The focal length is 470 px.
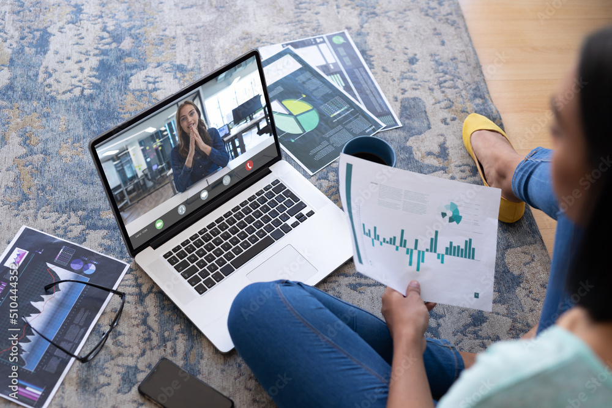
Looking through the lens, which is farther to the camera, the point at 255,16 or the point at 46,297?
the point at 255,16

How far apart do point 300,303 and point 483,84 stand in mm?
930

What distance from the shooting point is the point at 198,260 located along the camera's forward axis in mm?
876

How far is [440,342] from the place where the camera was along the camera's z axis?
821mm

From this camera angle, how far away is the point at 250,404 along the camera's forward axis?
0.84 m

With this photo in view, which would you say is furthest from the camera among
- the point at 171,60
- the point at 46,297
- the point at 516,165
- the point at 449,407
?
the point at 171,60

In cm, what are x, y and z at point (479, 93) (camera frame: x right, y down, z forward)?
(48, -31, 131)

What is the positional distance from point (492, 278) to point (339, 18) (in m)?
0.97

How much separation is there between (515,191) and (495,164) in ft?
0.39

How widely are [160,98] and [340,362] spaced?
85cm

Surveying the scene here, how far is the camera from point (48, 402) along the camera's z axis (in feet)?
2.61

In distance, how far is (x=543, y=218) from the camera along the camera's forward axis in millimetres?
1126

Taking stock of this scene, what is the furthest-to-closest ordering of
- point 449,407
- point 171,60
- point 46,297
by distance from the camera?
point 171,60 → point 46,297 → point 449,407

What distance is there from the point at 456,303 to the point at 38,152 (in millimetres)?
973

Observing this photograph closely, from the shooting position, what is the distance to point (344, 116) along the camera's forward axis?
1.19m

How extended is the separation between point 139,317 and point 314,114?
63 centimetres

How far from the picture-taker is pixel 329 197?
108 cm

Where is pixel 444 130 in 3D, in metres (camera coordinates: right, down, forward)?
(0.36, -0.19, 1.22)

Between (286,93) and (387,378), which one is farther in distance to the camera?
(286,93)

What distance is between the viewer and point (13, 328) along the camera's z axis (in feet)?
2.75

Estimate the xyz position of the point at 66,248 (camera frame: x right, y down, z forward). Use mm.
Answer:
(-479, 89, 936)

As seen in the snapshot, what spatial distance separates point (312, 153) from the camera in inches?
44.5

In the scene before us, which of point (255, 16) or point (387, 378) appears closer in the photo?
point (387, 378)
